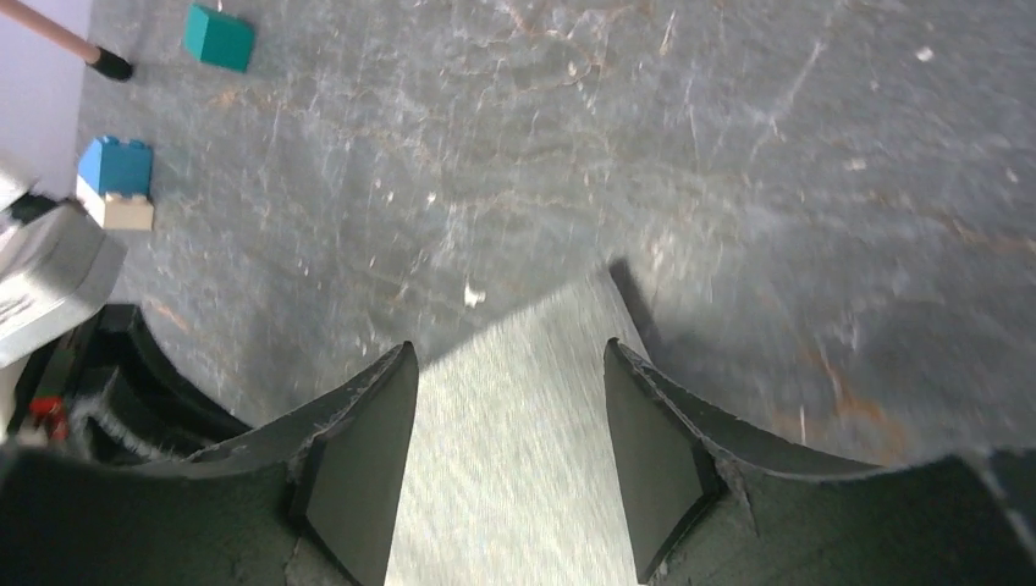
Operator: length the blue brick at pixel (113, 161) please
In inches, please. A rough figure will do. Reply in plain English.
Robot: The actual length of the blue brick at pixel (113, 161) is close to 2 inches.
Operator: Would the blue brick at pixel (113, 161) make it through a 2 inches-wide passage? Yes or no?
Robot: yes
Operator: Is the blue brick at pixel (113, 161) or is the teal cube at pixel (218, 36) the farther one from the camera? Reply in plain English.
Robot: Looking at the blue brick at pixel (113, 161) and the teal cube at pixel (218, 36), the one further back is the blue brick.
